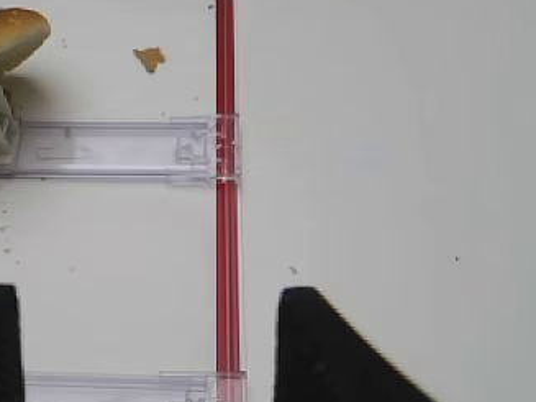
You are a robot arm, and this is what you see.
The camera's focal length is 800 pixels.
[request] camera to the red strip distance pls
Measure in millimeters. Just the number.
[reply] 375
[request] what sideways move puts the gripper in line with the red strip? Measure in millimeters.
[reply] 38 right
